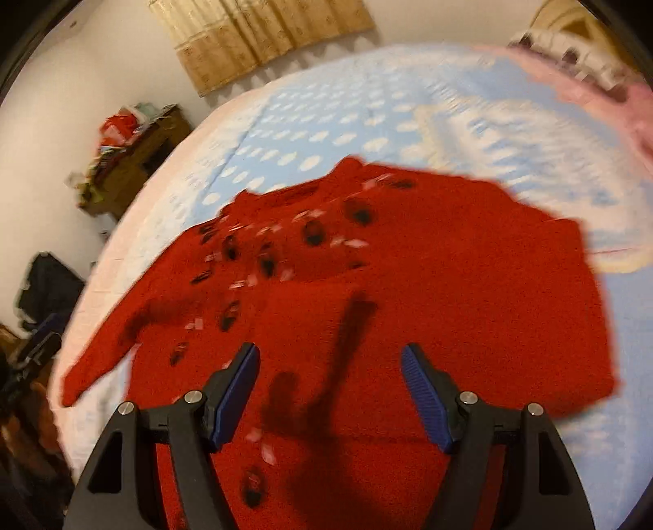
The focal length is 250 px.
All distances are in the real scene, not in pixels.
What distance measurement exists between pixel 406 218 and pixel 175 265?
0.903 feet

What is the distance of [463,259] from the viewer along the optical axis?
0.492 feet

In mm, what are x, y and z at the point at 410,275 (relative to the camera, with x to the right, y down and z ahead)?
(54, -4, 160)

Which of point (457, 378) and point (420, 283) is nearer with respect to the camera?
point (457, 378)

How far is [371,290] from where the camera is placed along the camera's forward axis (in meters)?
0.165

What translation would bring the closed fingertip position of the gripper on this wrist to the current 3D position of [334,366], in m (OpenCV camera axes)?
(0.002, 0.014, 0.015)

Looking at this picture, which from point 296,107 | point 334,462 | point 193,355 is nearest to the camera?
point 334,462

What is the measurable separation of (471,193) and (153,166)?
2.351 m

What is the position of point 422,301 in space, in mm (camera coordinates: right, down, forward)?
(58, 12, 147)

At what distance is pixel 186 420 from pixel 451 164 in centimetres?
28.5

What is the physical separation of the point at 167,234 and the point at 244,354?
1.252ft

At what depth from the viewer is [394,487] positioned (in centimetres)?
9.3

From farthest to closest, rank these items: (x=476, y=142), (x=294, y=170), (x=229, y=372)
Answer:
1. (x=294, y=170)
2. (x=476, y=142)
3. (x=229, y=372)

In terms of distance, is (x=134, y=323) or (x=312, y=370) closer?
(x=312, y=370)

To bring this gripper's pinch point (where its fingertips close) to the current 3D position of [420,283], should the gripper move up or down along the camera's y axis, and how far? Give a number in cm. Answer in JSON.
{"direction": "up", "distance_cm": 3.5}

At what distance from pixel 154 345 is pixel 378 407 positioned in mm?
238

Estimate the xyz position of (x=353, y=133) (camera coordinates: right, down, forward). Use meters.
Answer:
(0.034, -0.206, 0.307)

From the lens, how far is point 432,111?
0.286 metres

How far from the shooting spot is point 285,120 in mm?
444

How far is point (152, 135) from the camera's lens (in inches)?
56.40

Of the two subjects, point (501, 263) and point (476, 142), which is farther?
point (476, 142)

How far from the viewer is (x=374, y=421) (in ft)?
0.391

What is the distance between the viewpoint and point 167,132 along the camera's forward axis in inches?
61.86

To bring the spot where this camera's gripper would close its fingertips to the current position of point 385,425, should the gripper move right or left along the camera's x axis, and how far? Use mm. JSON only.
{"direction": "right", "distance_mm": 29}

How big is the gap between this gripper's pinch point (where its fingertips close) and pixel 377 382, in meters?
0.033

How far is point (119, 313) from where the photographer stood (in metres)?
0.297

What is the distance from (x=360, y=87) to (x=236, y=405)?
599mm
